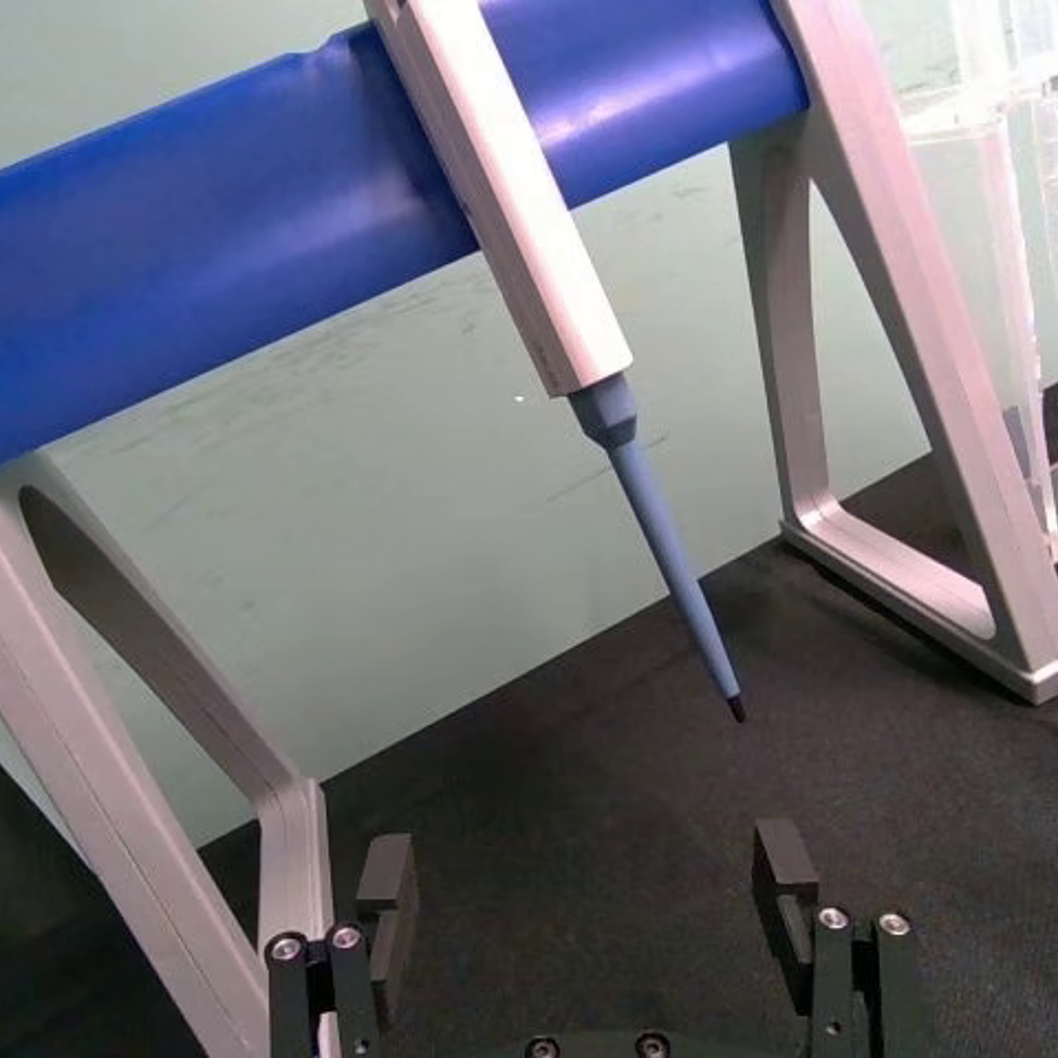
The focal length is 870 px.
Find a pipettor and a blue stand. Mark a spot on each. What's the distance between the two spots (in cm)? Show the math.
Pipettor: at (505, 199), depth ≈ 21.6 cm
Blue stand: at (285, 210), depth ≈ 23.7 cm
Offset in the image plane ≈ 6.2 cm
Depth offset = 23.7 - 21.6 = 2.1 cm
Straight-line distance = √(offset in the image plane² + depth offset²) = √(6.2² + 2.1²) = 6.5 cm
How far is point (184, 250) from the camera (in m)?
0.233
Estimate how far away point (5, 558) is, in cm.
22.2
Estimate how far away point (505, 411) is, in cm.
67.8
